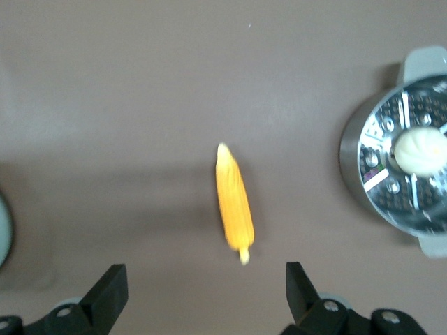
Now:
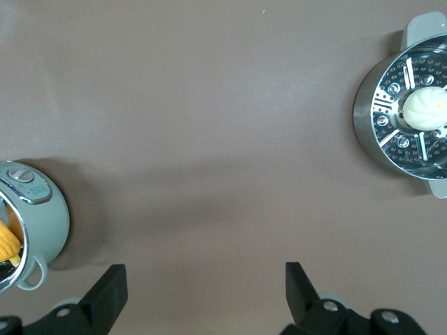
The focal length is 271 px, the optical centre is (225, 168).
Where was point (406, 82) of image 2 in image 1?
[401, 119]
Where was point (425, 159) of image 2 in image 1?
[416, 208]
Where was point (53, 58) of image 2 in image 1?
[12, 52]
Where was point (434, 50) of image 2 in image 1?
[434, 88]
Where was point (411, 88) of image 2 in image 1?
[405, 127]
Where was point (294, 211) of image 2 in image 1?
[265, 250]
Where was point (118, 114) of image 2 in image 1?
[79, 123]
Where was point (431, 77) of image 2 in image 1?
[428, 118]
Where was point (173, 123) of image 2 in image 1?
[139, 139]
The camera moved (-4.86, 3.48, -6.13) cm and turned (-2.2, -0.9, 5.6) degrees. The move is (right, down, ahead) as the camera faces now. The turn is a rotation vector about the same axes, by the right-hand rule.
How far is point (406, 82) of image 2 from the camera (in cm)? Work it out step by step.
Match in image 1: (401, 119)
Lens distortion: small
Without the rotation = (401, 119) rotated by (2.2, 0.9, -5.6) degrees = (402, 90)
Shift in y = 90 - 82 = 8 px, too small to triangulate
Depth ~ 50.7 cm
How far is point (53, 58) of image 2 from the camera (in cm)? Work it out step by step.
Match in image 1: (12, 52)
Lens distortion: small
Without the rotation = (12, 52) rotated by (2.2, 0.9, -5.6) degrees = (5, 62)
Shift in x = 5 - 53 = -48 px
Pixels from centre = 5 - 225 = -220 px
Depth = (focal length * move right - pixels from centre * move ahead) / shift = (271 * (-4.86) - (-220) * (-6.13)) / (-48) = (-1317.06 - 1348.6) / (-48) = -2665.66 / (-48) = 55.5 cm
